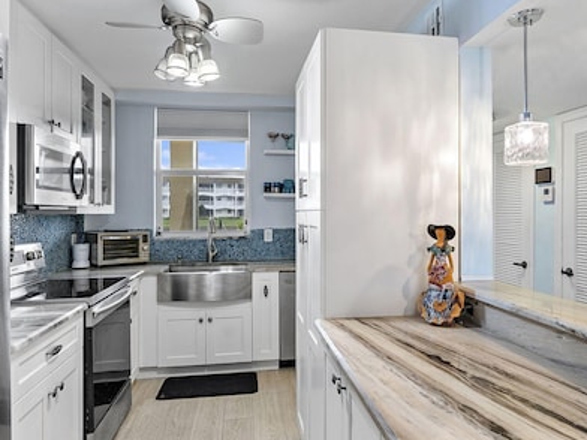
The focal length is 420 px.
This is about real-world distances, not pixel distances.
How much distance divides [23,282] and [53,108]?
1079 mm

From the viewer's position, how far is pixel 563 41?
72.5 inches

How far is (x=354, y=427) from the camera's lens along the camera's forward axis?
1.24m

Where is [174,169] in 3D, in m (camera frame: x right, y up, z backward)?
(-1.14, 0.48, -4.06)

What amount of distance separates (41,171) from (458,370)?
7.51ft

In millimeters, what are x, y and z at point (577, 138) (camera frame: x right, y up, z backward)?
(2123, 610, -3013)

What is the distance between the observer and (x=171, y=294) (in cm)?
336

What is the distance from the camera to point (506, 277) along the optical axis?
3785mm

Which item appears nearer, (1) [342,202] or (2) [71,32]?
(1) [342,202]

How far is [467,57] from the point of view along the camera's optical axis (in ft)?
6.03

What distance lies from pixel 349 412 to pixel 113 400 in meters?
1.78

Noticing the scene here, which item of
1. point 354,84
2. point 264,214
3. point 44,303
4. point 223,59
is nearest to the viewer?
point 354,84

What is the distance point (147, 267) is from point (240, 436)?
176 cm

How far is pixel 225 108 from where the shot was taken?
3.96m

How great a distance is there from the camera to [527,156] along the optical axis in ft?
5.49

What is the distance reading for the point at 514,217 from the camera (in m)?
3.62

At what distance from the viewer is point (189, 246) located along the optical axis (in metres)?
4.03

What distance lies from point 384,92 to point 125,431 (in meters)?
2.46

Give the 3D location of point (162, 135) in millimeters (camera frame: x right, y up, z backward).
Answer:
(-1240, 806, -4016)

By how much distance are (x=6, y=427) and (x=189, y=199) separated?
305 centimetres

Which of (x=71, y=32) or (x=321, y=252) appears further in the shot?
(x=71, y=32)

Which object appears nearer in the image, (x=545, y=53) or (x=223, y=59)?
(x=545, y=53)

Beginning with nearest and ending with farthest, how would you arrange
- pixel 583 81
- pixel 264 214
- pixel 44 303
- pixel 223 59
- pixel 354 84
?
pixel 354 84
pixel 44 303
pixel 583 81
pixel 223 59
pixel 264 214
